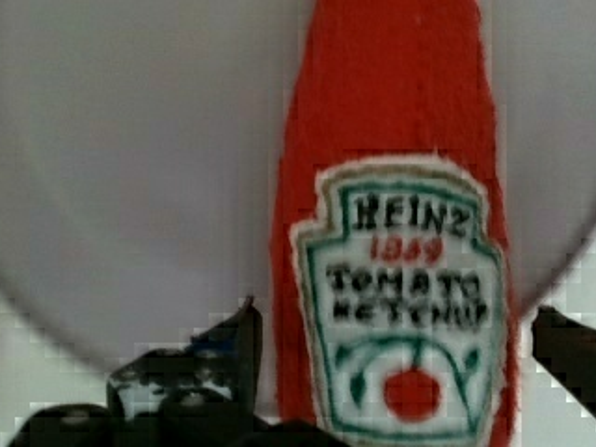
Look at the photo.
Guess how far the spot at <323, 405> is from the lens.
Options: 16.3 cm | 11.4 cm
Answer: 16.3 cm
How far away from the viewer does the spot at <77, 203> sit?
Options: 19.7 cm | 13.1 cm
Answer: 19.7 cm
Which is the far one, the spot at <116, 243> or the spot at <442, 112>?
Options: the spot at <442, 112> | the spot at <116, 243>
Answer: the spot at <116, 243>
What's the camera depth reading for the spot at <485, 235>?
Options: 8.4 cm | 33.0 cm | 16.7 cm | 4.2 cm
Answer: 16.7 cm
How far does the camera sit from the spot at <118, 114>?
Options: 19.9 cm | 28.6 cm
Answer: 19.9 cm
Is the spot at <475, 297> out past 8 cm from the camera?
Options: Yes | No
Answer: Yes
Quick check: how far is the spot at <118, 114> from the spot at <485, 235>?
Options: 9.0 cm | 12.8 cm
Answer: 12.8 cm
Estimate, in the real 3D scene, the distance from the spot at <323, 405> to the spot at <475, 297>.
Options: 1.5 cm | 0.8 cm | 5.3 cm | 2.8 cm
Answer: 5.3 cm
